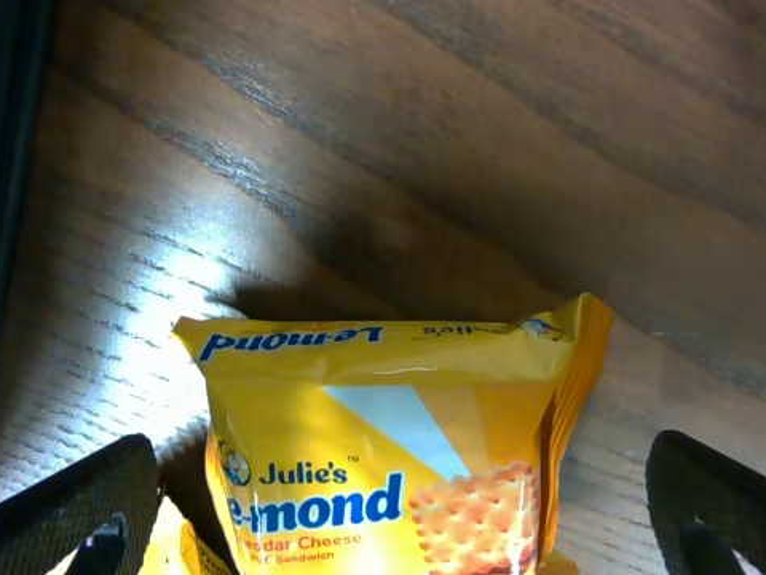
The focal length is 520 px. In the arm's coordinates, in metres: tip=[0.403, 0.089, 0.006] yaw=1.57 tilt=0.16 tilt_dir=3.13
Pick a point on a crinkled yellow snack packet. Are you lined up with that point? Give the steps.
Crinkled yellow snack packet: pixel (393, 424)
Going straight down, the gripper lands at: (393, 475)
Error right in the image ≈ 0.000 m
Error up in the image ≈ 0.015 m
Image right, in the arm's axes = (cos(yaw), sin(yaw)) = (cos(1.57), sin(1.57)) = (0.001, 1.000)
Image up, in the arm's axes = (-sin(yaw), cos(yaw)) = (-1.000, 0.001)
Move = error right · image right + error up · image up = 0.000 · (0.001, 1.000) + 0.015 · (-1.000, 0.001) = (-0.015, 0.000) m
New position = tip + move = (0.403, 0.089) + (-0.015, 0.000) = (0.388, 0.089) m
Length of the move = √((-0.015)² + 0.000²) = 0.015 m
Lined up (within 0.02 m)? 0.015 < 0.02, so yes
